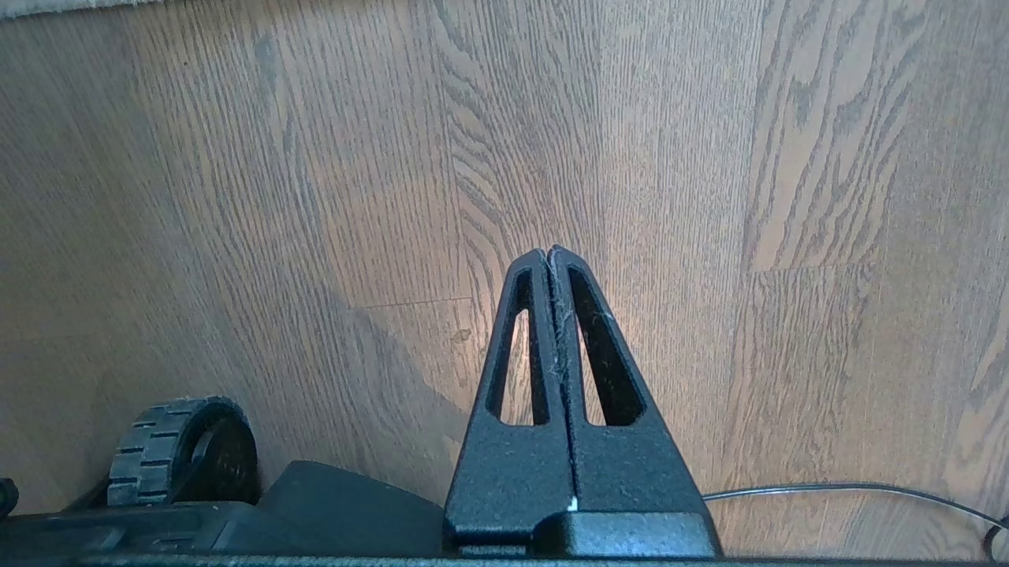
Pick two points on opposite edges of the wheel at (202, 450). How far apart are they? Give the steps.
Actual size ~ 12.0 cm
Edges: (117, 452), (255, 449)
Size in the image = sqrt((255 - 117)**2 + (452 - 449)**2) = 138 px
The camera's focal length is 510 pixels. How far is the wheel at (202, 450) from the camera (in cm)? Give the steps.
Depth = focal length * actual size / size in the image = 510 * 12.0 / 138 = 44.3 cm
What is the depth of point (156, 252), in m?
0.46
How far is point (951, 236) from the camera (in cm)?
44.6
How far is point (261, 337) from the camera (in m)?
0.49
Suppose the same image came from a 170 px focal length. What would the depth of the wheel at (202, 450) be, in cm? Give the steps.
Depth = focal length * actual size / size in the image = 170 * 12.0 / 138 = 14.8 cm
